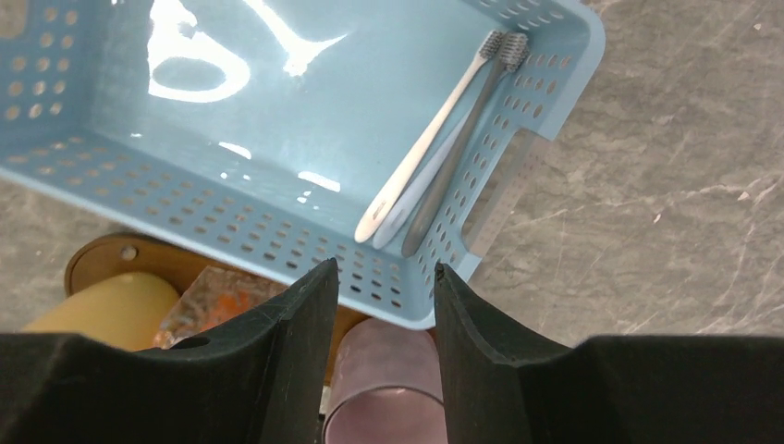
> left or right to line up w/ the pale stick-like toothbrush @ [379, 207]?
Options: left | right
left
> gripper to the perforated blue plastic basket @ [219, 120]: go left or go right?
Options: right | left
left
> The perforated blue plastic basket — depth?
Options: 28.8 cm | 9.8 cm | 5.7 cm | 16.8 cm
28.8 cm
